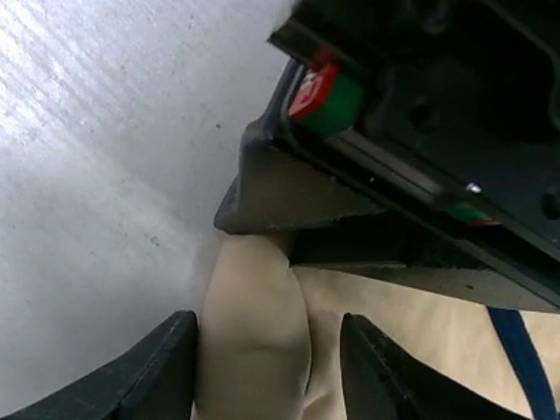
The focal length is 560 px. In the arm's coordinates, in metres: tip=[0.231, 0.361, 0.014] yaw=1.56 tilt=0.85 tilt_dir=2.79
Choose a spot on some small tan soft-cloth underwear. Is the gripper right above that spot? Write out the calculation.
Small tan soft-cloth underwear: pixel (267, 365)
Going straight down, the gripper lands at: (258, 316)
Gap right in the picture ~ -0.001 m
Gap up in the picture ~ -0.011 m
Picture right, in the arm's axes = (cos(yaw), sin(yaw)) = (cos(1.56), sin(1.56)) = (0.011, 1.000)
Picture up, in the arm's axes = (-sin(yaw), cos(yaw)) = (-1.000, 0.011)
Move = gap right * picture right + gap up * picture up = -0.001 * (0.011, 1.000) + (-0.011) * (-1.000, 0.011) = (0.011, -0.001) m
New position = tip + move = (0.231, 0.361) + (0.011, -0.001) = (0.242, 0.360) m
Distance to move = sqrt(0.011**2 + (-0.001)**2) = 0.011 m
Lined up (within 0.02 m)? 0.011 < 0.02, so yes
